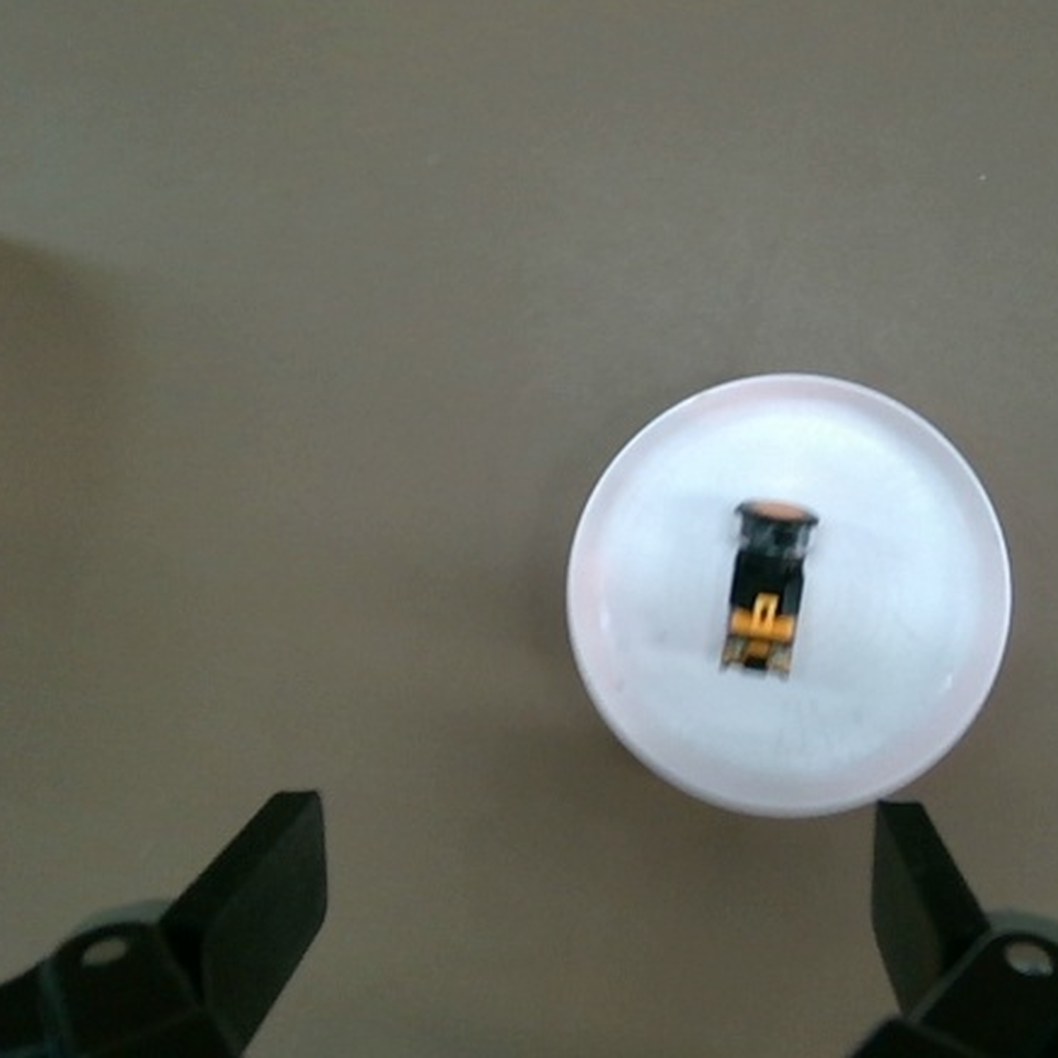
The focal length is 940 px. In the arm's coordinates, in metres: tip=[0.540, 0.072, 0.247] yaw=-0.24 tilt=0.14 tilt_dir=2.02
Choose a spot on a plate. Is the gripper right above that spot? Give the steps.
Plate: pixel (909, 591)
Where the gripper would land: (690, 613)
Gap right in the picture ≈ 0.093 m
Gap up in the picture ≈ 0.009 m
Picture right, in the arm's axes = (cos(yaw), sin(yaw)) = (cos(-0.24), sin(-0.24)) = (0.971, -0.238)
Picture up, in the arm's axes = (-sin(yaw), cos(yaw)) = (0.238, 0.971)
Move = gap right × picture right + gap up × picture up = 0.093 × (0.971, -0.238) + 0.009 × (0.238, 0.971) = (0.092, -0.013) m
New position = tip + move = (0.540, 0.072) + (0.092, -0.013) = (0.632, 0.059) m
Length of the move = √(0.092² + (-0.013)²) = 0.093 m
Lined up (within 0.02 m)? 0.093 ≥ 0.02, so no
